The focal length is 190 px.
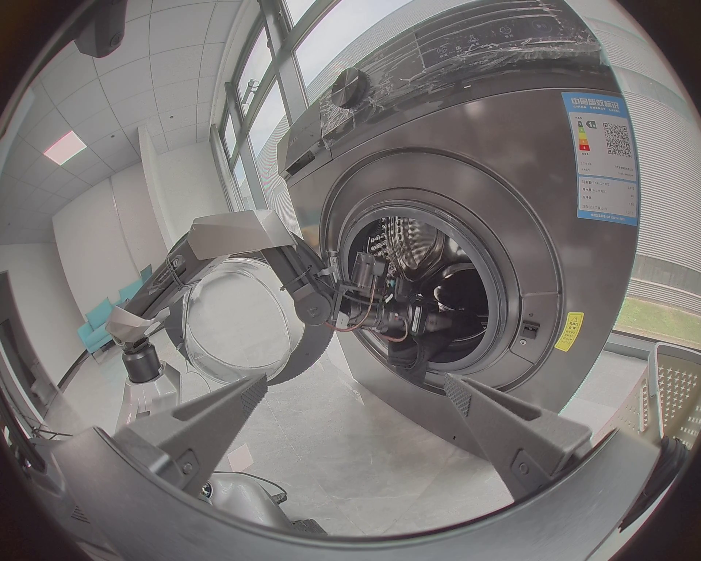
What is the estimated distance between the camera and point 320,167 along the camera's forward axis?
315 millimetres

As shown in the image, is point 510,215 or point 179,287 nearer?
point 510,215

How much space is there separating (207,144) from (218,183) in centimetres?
92.4

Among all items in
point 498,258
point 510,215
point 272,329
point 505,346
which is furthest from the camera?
point 272,329

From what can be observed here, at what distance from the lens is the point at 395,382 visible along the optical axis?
0.461 metres

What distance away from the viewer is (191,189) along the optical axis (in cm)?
264.2

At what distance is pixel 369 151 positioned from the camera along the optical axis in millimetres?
230

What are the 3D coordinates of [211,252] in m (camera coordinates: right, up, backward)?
(-0.200, 0.041, -0.234)

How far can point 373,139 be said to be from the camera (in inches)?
8.40

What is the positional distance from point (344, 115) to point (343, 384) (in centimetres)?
82.2

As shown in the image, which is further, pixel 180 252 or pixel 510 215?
pixel 180 252

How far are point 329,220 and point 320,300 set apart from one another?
179 mm

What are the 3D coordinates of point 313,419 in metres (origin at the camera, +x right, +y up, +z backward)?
(-0.134, -0.508, -0.591)

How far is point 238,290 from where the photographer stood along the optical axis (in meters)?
0.379

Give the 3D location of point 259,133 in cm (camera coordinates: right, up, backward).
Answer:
(-101.4, 165.5, -167.0)

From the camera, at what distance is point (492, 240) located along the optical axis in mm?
176

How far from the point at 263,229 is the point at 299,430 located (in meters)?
0.684

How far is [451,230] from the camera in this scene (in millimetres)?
205

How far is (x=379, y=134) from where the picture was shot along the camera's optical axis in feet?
0.667

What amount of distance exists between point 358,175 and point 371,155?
0.043 m

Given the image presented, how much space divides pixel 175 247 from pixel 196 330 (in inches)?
8.80

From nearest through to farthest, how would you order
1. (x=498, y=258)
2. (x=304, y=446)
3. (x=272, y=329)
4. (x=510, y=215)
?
(x=510, y=215) < (x=498, y=258) < (x=272, y=329) < (x=304, y=446)
